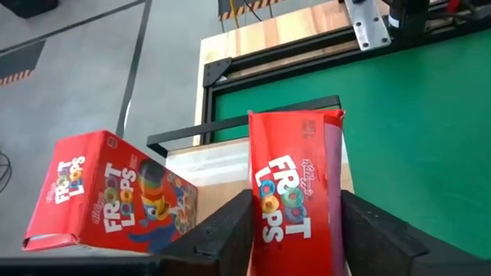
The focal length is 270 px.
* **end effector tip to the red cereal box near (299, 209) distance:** 16 mm.
